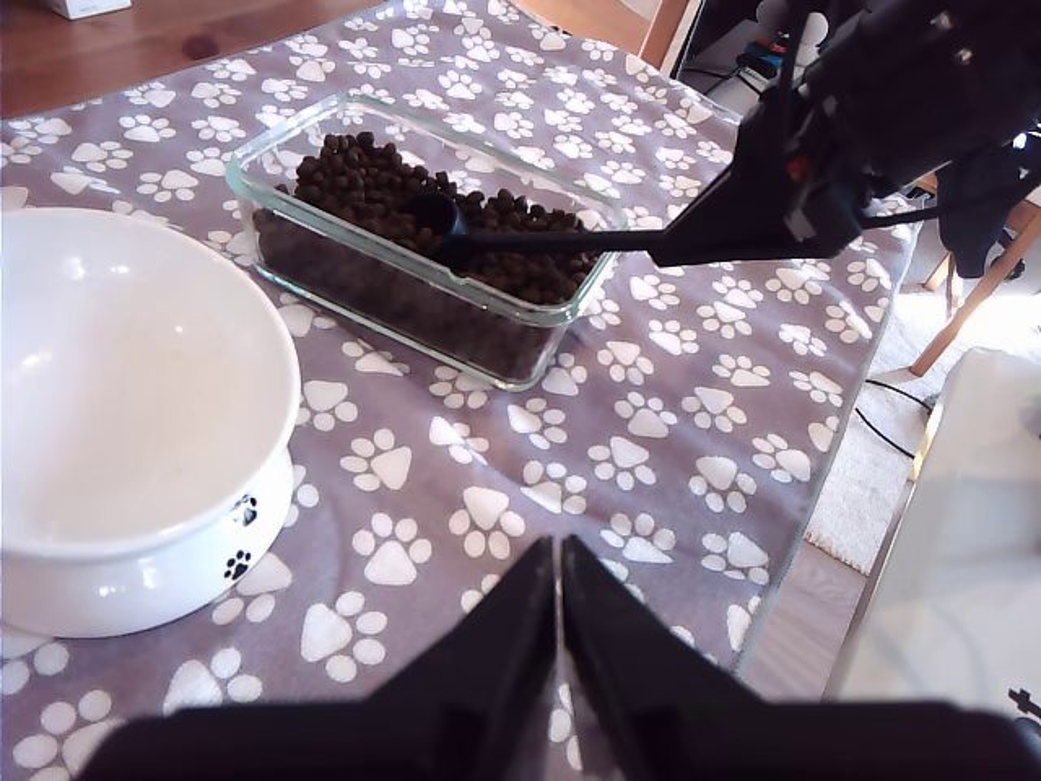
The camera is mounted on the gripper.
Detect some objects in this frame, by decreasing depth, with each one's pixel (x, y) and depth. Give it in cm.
1. paw print tablecloth: [687, 427]; 38.1 cm
2. rectangular glass container: [334, 264]; 35.5 cm
3. white pet bowl: [152, 388]; 27.1 cm

